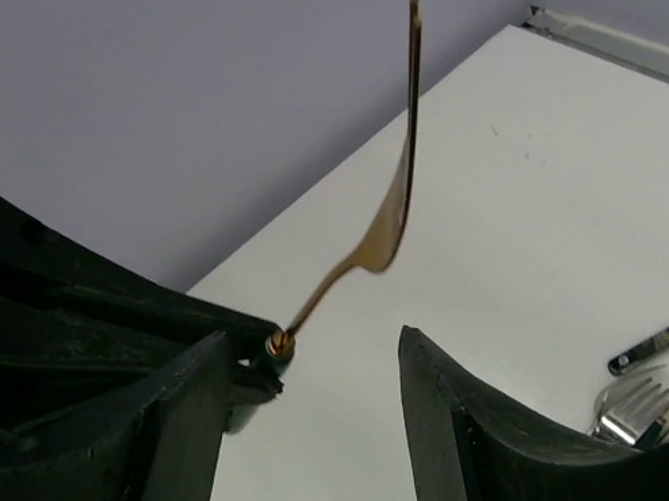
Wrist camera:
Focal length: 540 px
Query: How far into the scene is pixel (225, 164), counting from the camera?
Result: ~636 mm.
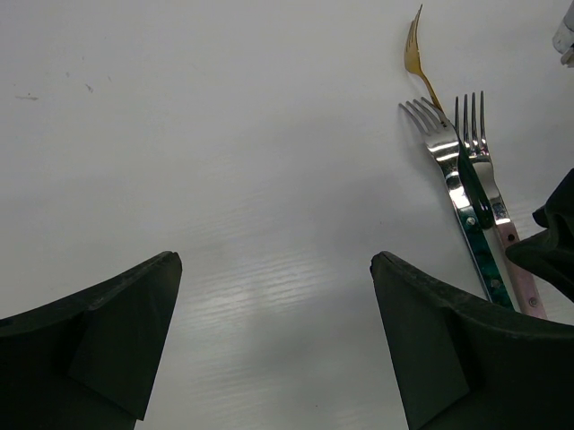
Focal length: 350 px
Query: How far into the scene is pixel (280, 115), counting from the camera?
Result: ~288 mm.
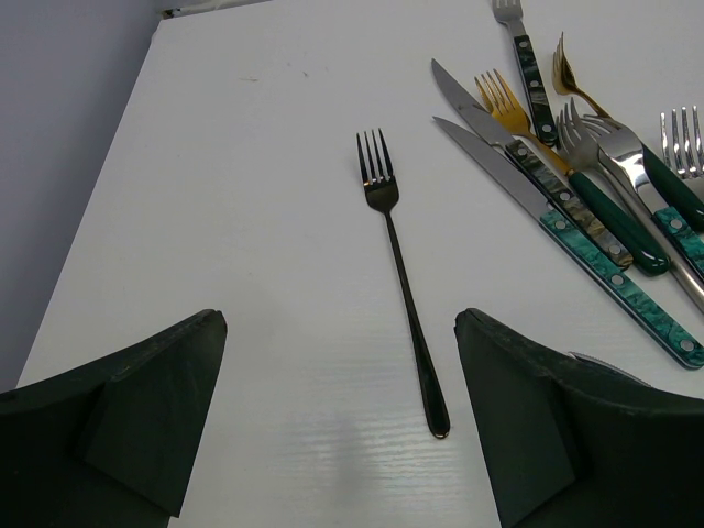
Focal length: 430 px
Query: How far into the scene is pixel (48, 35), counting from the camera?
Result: ~364 mm.
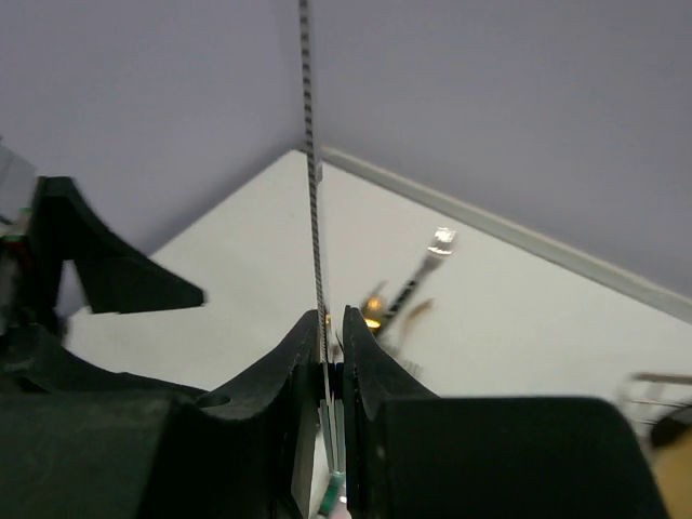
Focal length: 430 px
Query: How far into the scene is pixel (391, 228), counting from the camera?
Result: ~635 mm.
